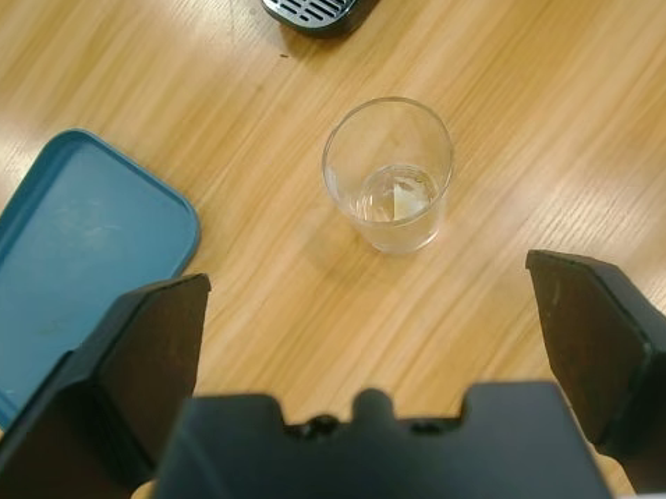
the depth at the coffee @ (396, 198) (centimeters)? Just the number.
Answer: 30.9
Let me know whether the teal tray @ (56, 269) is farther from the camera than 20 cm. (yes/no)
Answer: Yes
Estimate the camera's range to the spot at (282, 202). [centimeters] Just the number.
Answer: 33.3
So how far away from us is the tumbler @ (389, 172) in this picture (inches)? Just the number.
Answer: 12.4
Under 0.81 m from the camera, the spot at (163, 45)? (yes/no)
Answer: Yes
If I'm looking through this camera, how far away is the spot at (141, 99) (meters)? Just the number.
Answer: 0.387
